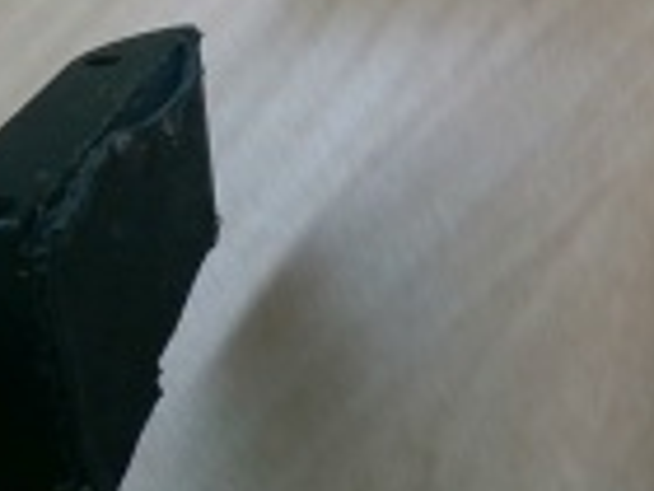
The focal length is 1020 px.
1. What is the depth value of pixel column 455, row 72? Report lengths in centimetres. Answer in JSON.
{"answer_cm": 12.1}
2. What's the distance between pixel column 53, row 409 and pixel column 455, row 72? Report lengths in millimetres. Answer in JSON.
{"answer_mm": 65}
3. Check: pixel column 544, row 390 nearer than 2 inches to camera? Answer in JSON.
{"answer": false}
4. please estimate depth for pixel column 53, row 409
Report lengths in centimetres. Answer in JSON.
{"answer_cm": 7.6}
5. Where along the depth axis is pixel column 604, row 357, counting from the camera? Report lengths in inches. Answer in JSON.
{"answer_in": 4.2}
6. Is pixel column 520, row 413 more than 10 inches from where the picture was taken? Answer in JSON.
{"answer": false}
